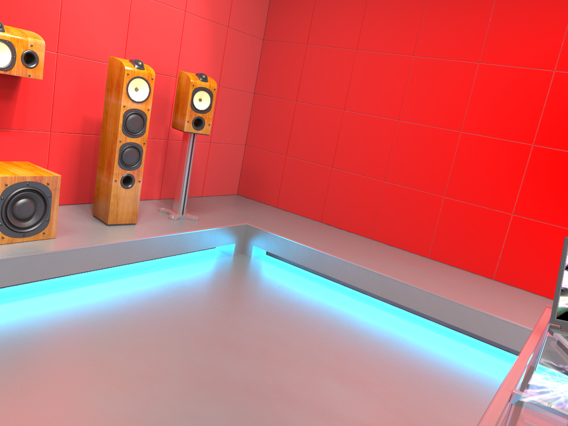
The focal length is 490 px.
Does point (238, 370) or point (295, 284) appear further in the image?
point (295, 284)

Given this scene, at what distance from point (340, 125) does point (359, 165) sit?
0.38m

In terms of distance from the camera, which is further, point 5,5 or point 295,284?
point 295,284

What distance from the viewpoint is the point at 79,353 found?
213 centimetres

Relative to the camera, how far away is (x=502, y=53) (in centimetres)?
346

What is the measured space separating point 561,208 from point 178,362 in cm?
269

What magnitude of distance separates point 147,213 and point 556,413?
10.0 ft

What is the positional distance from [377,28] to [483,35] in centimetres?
84

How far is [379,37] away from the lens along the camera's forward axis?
3.97 m

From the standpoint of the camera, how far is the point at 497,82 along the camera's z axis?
3490 millimetres

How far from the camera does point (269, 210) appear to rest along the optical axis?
177 inches

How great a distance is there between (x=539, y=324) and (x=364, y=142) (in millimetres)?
2742

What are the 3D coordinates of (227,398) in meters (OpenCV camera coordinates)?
(-0.23, 0.76, 2.02)

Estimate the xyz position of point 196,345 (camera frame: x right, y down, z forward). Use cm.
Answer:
(-42, 64, 238)

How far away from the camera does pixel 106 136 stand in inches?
123

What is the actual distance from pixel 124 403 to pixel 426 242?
2.69 meters

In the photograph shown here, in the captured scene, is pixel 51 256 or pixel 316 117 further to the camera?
pixel 316 117

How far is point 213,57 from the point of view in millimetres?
4171

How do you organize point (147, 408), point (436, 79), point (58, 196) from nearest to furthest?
1. point (147, 408)
2. point (58, 196)
3. point (436, 79)

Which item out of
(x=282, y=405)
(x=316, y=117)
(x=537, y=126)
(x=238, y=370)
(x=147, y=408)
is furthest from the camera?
(x=316, y=117)

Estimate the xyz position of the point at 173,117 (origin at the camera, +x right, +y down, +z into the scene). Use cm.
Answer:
(-80, -70, 358)

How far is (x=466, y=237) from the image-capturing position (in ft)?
12.1

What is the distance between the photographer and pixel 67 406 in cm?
179
